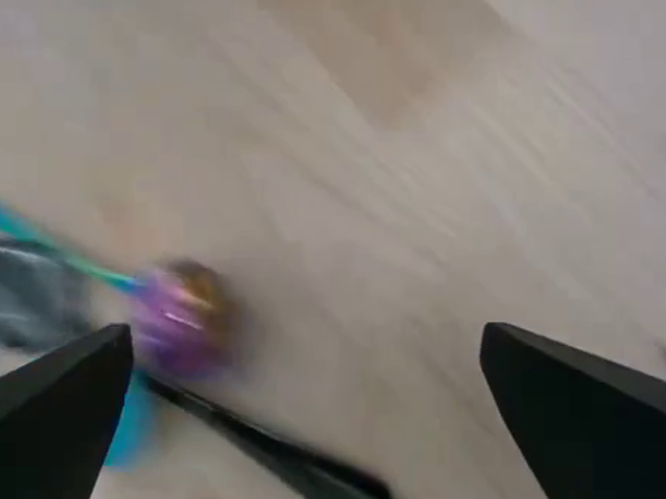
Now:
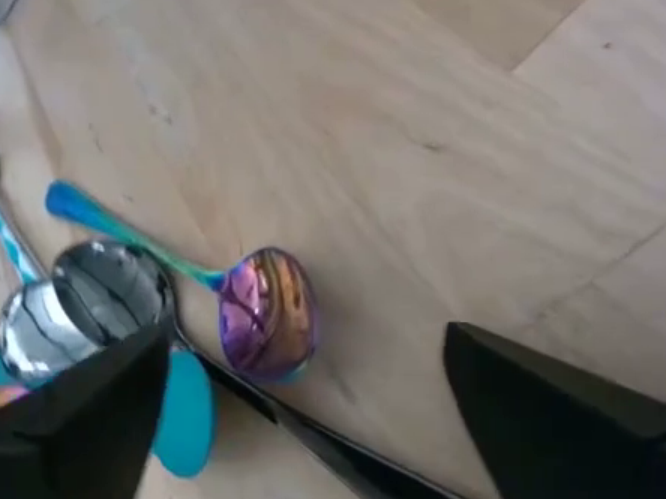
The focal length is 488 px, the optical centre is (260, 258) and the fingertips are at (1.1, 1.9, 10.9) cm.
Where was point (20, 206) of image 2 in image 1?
out of view
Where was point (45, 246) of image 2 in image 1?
out of view
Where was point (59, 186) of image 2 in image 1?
out of view
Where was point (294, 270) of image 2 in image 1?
[211, 283]
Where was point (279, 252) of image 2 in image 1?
[197, 266]
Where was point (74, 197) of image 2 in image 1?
out of view
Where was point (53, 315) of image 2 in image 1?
out of view
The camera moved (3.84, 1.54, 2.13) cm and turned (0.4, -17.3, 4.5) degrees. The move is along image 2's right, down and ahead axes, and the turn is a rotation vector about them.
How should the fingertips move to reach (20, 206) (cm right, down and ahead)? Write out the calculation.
Same point in image 1: out of view, so can't triangulate
Depth by eye ≈ 24.8 cm
Right of the camera = (x - centre x) × depth / focal length = (20 - 260) × 24.8 / 488 = -12.2 cm
Down from the camera = (y - centre y) × depth / focal length = (206 - 258) × 24.8 / 488 = -2.6 cm
Offset = (right, down, depth) - fingertips = (-12.2, -2.6, 24.8) - (1.1, 1.9, 10.9) = (-13.3, -4.5, 13.9) cm
If I closed now, would that point be between the fingertips? no
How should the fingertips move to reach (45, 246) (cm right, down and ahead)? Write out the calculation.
Same point in image 1: out of view, so can't triangulate
Depth by eye ≈ 22.6 cm
Right of the camera = (x - centre x) × depth / focal length = (45 - 260) × 22.6 / 488 = -10.0 cm
Down from the camera = (y - centre y) × depth / focal length = (246 - 258) × 22.6 / 488 = -0.6 cm
Offset = (right, down, depth) - fingertips = (-10.0, -0.6, 22.6) - (1.1, 1.9, 10.9) = (-11.1, -2.5, 11.7) cm
If I closed now, would that point be between the fingertips? no
